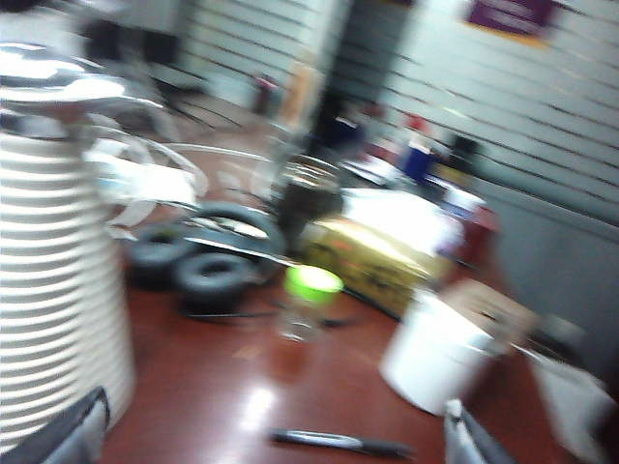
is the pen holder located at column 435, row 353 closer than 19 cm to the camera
Nope.

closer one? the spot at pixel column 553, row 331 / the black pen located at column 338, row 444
black pen located at column 338, row 444

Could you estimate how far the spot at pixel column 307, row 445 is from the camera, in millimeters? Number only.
401

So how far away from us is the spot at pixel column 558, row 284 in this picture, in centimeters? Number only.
176.2

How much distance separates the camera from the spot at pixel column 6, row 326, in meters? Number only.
0.268

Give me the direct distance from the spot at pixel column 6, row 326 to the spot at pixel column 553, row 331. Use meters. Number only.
1.980

